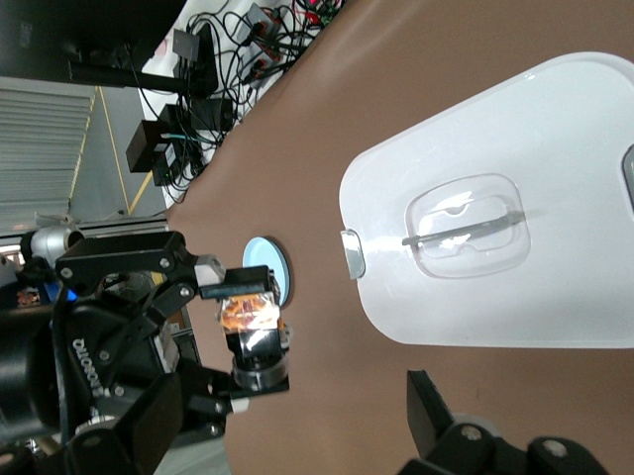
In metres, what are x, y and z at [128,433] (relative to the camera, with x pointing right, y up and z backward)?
(-0.056, -0.058, -0.112)

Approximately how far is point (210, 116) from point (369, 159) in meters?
0.696

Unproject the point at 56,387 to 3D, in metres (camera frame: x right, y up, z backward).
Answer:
(-0.174, -0.099, -0.252)

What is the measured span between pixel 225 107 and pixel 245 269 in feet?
2.586

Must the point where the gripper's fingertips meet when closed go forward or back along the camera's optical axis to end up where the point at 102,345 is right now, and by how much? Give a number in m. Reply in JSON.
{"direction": "forward", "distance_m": 0.092}

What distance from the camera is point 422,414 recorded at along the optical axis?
4.86 inches

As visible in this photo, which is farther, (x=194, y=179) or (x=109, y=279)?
(x=194, y=179)

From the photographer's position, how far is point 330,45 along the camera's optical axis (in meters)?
0.691

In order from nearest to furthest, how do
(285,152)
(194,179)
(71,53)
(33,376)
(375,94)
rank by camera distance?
(33,376)
(375,94)
(285,152)
(71,53)
(194,179)

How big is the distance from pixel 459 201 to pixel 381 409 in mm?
482

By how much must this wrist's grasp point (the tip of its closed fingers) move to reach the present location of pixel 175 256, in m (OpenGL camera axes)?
(-0.087, 0.048, -0.097)

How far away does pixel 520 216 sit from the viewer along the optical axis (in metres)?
0.342

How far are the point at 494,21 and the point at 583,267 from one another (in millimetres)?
344

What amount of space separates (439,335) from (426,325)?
18 mm

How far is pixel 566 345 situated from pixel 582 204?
12.4 centimetres

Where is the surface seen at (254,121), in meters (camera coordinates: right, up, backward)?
(-0.154, 0.280, -0.907)

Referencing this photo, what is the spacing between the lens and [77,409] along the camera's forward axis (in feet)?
0.835

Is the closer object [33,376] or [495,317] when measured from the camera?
[33,376]

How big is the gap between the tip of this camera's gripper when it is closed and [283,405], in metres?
0.887

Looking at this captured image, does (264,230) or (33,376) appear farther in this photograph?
(264,230)

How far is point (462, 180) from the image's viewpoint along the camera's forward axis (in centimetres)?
38.0

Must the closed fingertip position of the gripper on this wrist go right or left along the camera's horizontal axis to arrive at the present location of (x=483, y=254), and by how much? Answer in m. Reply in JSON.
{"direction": "right", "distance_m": 0.172}

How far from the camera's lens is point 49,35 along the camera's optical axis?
825mm

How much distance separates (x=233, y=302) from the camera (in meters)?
0.279

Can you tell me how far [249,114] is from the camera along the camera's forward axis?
920 mm

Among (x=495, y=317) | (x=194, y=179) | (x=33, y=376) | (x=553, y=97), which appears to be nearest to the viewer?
(x=33, y=376)

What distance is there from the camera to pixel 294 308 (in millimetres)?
882
